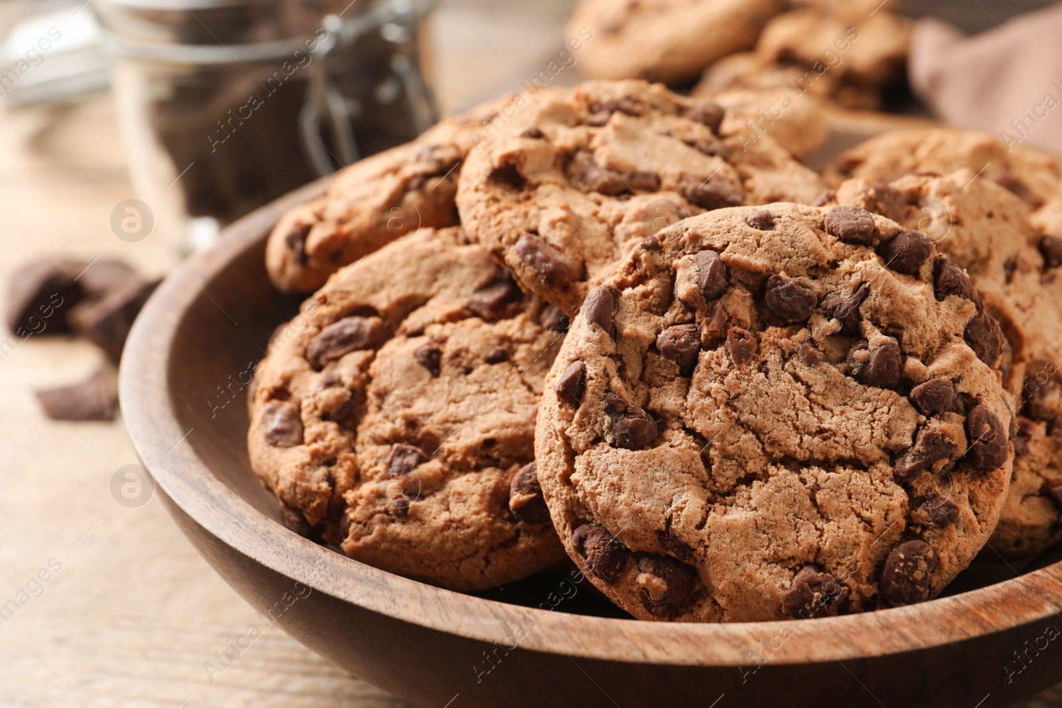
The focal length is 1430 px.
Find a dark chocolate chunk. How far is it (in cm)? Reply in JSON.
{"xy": [111, 315], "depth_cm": 32.8}
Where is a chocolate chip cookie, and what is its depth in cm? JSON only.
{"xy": [778, 421], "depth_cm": 21.6}
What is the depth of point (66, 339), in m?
0.359
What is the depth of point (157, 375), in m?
0.253
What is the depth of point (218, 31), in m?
0.343
